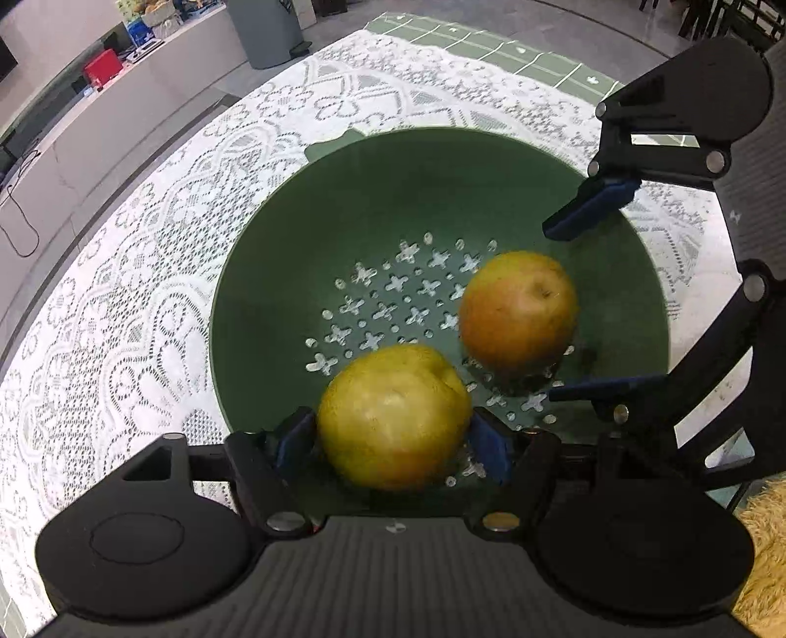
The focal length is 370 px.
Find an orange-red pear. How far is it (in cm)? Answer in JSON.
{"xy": [518, 308], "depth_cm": 15.1}
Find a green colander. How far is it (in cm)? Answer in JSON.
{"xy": [343, 221], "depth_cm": 20.4}
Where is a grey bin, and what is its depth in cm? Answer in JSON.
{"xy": [265, 29], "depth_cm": 98.1}
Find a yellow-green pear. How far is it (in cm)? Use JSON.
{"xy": [393, 417], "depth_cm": 12.1}
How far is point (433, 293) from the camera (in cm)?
23.1
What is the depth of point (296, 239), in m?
0.187
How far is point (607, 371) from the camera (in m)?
0.158
